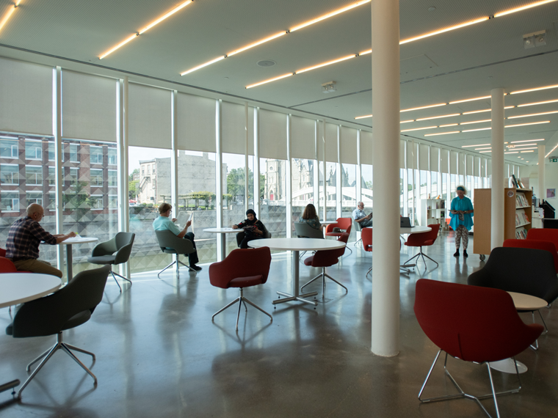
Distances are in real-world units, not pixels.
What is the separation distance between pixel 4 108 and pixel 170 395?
5484 mm

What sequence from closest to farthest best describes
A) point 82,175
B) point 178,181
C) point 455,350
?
1. point 455,350
2. point 82,175
3. point 178,181

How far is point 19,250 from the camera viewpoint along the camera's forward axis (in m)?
4.26

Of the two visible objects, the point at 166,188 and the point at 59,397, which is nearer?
the point at 59,397

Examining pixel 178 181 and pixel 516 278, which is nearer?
pixel 516 278

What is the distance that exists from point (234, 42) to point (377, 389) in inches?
187

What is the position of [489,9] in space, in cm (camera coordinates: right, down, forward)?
(255, -242, 430)

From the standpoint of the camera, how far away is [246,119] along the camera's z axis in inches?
347

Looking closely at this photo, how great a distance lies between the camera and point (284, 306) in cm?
476

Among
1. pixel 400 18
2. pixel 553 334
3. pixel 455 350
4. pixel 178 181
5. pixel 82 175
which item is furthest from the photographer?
pixel 178 181

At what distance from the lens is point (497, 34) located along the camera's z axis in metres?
4.93

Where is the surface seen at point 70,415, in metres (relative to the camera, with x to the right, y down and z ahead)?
(-1.39, 1.38, 2.37)

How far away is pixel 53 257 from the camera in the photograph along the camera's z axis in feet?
20.4

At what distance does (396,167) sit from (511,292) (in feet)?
5.26

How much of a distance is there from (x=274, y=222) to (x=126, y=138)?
176 inches

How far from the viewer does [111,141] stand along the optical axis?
6770mm

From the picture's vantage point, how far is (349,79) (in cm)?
684

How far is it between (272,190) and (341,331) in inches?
244

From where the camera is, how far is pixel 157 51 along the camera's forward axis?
5449mm

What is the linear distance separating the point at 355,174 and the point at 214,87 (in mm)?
6509

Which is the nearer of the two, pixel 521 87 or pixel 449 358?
pixel 449 358

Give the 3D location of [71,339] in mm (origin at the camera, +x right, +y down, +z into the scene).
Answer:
(-2117, 1338, 3625)

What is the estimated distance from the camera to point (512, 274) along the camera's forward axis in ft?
11.5
